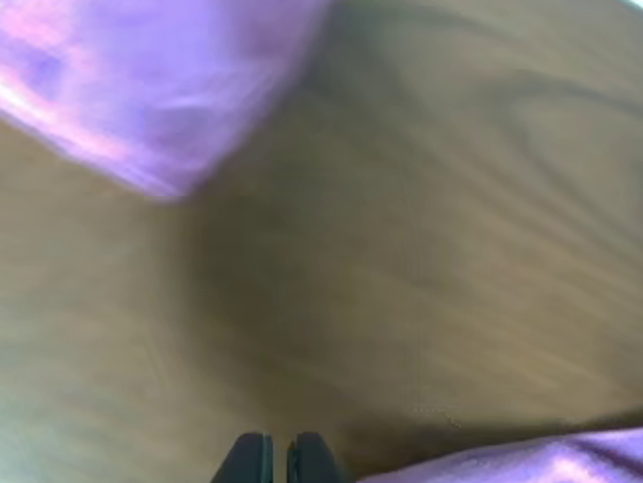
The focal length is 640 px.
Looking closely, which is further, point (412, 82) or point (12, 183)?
point (412, 82)

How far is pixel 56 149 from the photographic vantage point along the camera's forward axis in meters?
0.250

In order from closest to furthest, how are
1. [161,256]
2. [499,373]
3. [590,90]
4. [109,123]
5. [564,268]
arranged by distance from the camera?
[109,123], [161,256], [499,373], [564,268], [590,90]

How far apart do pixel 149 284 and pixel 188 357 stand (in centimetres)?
3.3

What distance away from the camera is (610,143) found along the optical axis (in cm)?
35.7

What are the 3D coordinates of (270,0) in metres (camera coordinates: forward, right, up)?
(0.239, -0.020, 0.090)

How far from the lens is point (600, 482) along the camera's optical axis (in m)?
0.286

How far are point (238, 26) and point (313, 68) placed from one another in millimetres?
68

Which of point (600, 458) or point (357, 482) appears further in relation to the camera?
point (600, 458)

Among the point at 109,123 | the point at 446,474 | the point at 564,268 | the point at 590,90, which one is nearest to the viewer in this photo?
the point at 109,123

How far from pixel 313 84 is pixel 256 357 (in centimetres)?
12.7

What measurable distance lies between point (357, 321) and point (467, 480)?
0.264ft

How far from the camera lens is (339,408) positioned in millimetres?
274

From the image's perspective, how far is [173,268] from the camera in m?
0.259

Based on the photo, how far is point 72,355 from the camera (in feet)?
0.784

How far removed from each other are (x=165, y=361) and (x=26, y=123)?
0.359ft

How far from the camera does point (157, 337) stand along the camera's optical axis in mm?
252

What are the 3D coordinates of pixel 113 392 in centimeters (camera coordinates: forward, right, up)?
(24.2, -8.0, -5.8)

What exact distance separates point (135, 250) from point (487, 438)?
0.178 metres

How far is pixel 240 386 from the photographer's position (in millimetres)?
261

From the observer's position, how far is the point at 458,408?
0.967 feet

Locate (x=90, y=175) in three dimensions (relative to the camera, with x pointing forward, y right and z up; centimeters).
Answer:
(25.3, -9.4, 2.7)

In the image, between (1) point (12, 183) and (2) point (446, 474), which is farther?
(2) point (446, 474)
